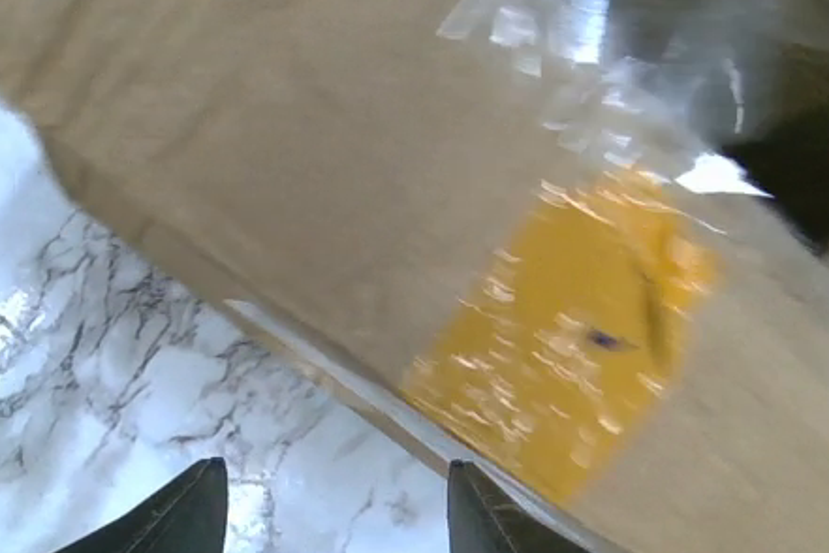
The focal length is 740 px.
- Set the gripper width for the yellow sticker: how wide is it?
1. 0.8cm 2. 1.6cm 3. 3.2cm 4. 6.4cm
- 4.
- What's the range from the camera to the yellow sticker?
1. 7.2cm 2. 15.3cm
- 2.
